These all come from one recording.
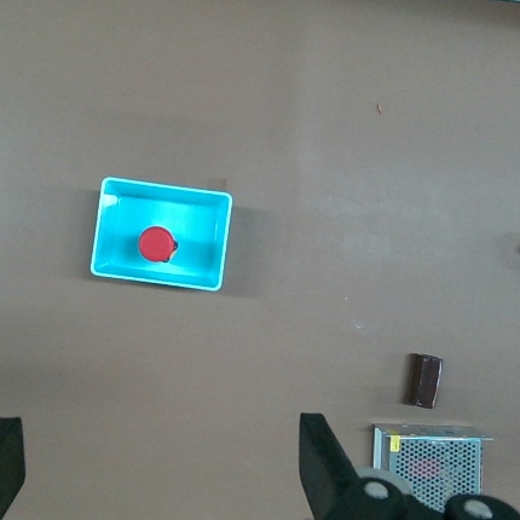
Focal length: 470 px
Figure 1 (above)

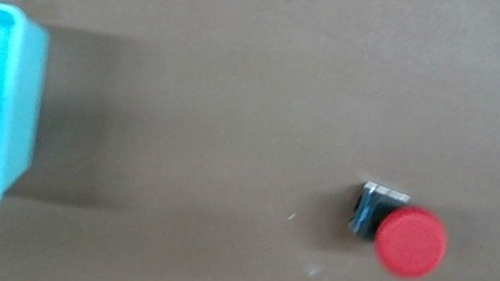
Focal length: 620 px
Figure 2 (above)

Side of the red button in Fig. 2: right.
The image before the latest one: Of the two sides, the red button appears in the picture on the left.
